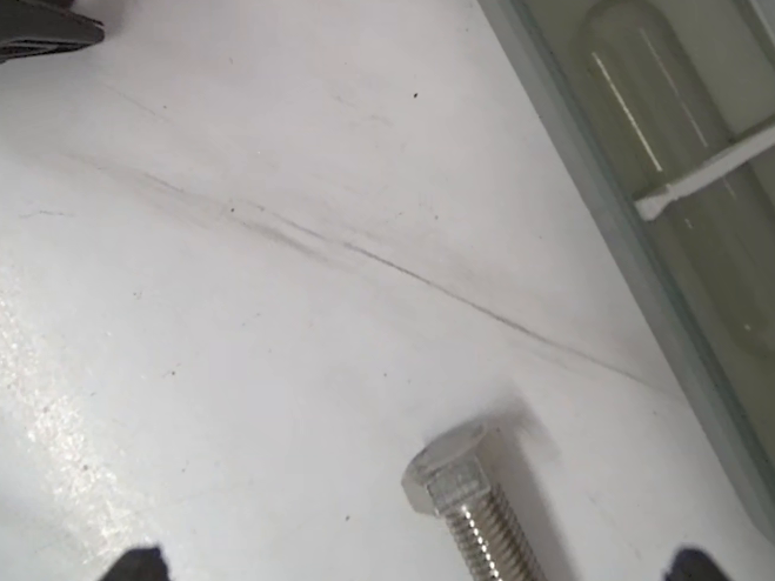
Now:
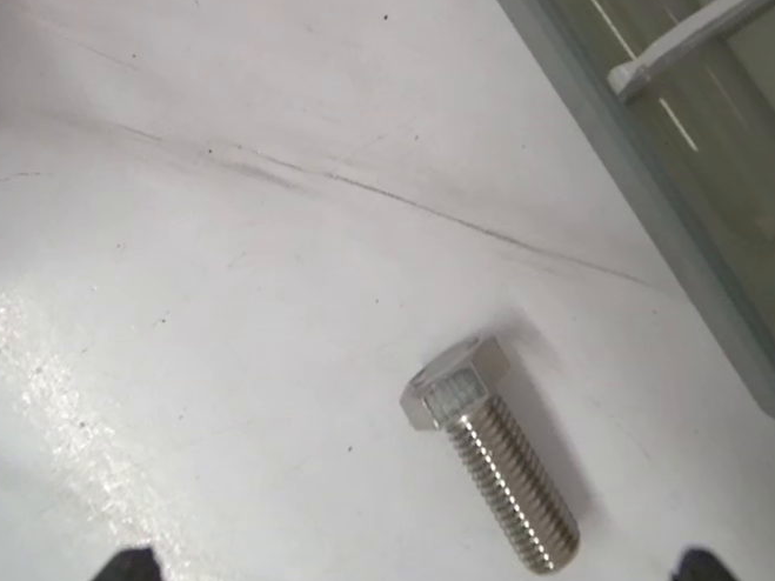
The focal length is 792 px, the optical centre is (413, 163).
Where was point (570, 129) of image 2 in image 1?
[587, 225]
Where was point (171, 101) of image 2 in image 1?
[198, 156]
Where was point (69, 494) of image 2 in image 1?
[67, 535]
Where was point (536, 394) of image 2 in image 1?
[533, 483]
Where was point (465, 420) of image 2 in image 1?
[464, 509]
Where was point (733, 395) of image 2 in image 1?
[724, 502]
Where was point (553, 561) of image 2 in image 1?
out of view
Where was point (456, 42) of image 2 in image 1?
[482, 127]
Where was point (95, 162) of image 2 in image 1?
[119, 208]
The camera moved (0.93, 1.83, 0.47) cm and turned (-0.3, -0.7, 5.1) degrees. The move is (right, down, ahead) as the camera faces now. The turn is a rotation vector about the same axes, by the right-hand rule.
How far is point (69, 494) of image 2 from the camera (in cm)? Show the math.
Same point in image 1: (67, 535)
Lens distortion: small, but non-square pixels can throw off triangulation
Depth ~ 20.8 cm
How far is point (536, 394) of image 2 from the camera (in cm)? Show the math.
Same point in image 1: (533, 483)
Lens distortion: small, but non-square pixels can throw off triangulation
Depth ~ 19.9 cm
